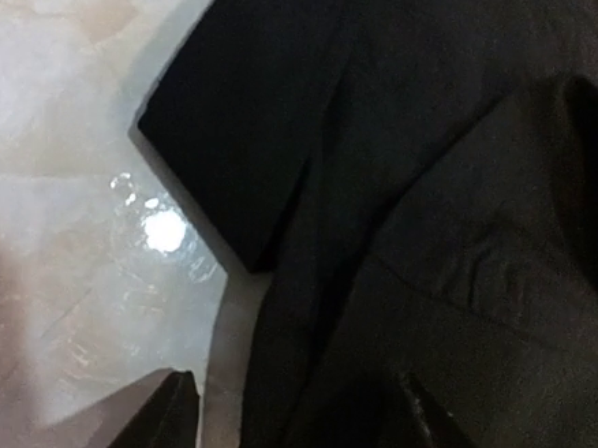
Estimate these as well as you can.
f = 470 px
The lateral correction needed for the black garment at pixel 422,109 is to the right.
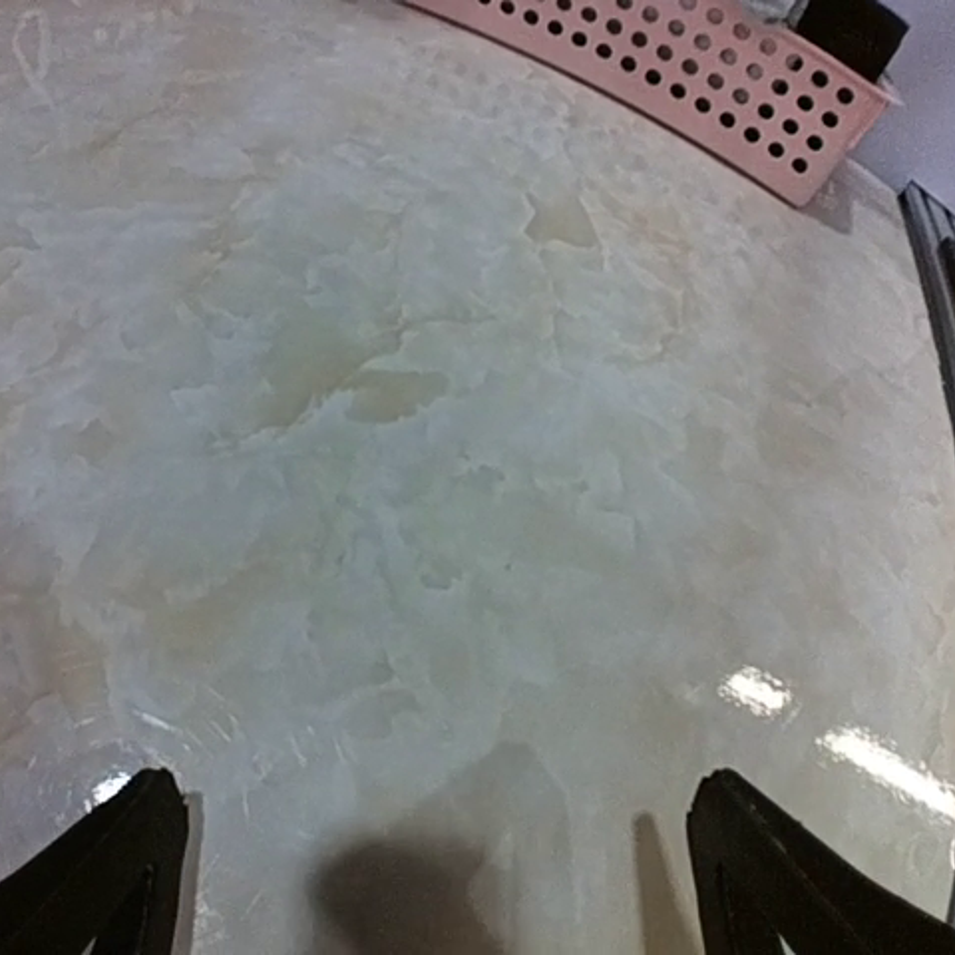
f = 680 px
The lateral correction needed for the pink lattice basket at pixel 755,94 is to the right.
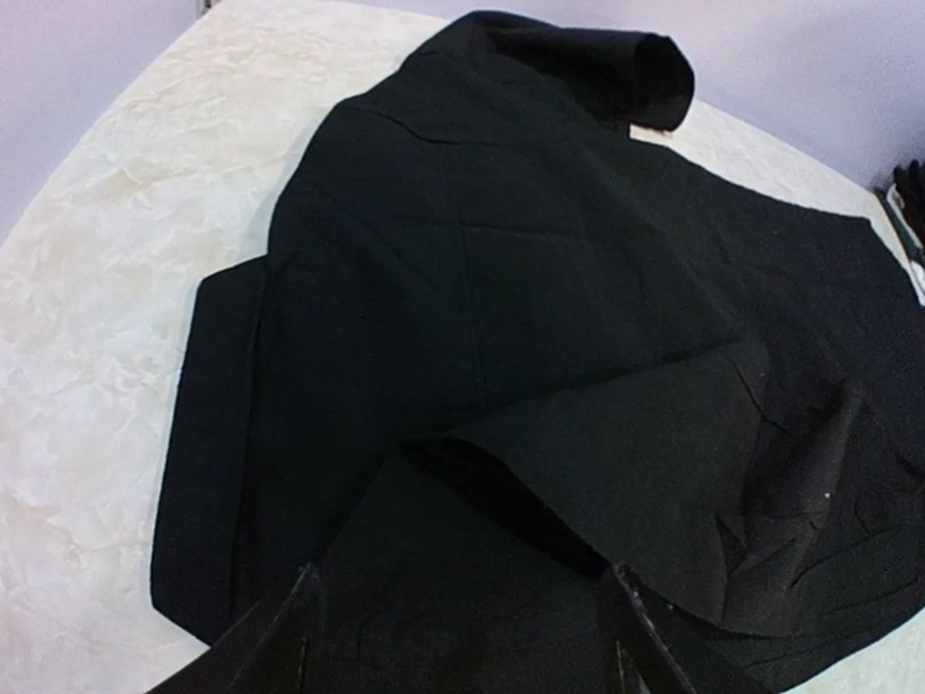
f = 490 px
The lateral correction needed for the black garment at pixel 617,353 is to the right.
